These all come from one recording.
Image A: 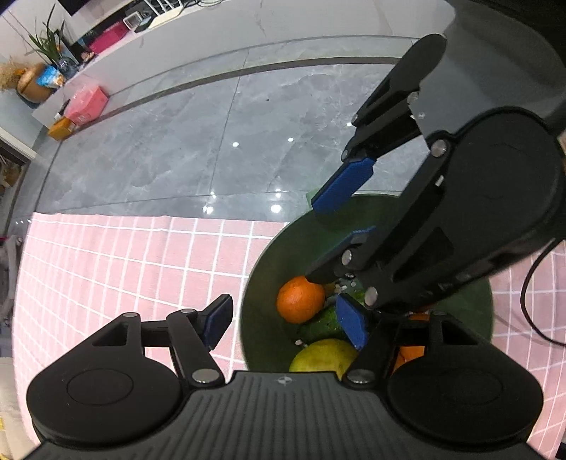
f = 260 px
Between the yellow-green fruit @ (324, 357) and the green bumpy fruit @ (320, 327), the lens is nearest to the yellow-green fruit.
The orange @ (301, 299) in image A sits 18 cm from the camera.
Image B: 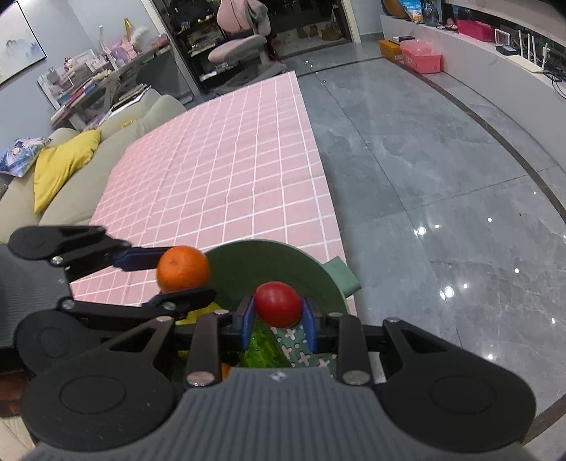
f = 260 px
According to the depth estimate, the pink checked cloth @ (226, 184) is 46 cm from the camera.
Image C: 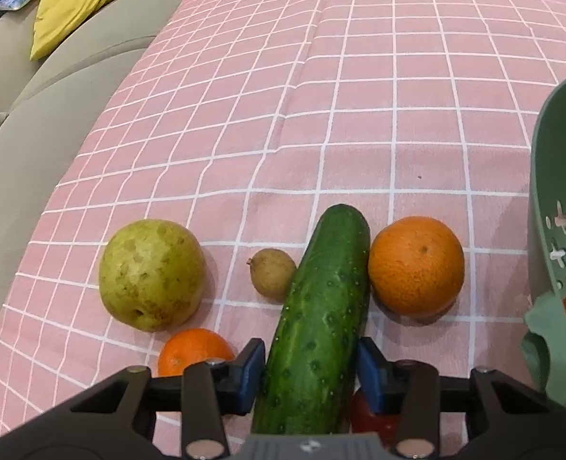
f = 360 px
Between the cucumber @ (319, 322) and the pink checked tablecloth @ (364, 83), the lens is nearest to the cucumber.
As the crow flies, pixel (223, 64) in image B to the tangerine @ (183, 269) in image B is 262 cm.
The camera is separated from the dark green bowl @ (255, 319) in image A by 18 cm.
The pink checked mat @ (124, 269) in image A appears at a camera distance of 31 cm.
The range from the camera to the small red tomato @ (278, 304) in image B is 13 cm.
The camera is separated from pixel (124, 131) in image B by 106 cm.
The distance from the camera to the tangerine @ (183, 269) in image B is 17 cm.
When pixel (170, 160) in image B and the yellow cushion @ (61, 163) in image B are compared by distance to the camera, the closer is pixel (170, 160) in image B.
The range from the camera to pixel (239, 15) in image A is 88 cm.
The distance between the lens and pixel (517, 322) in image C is 14 cm.
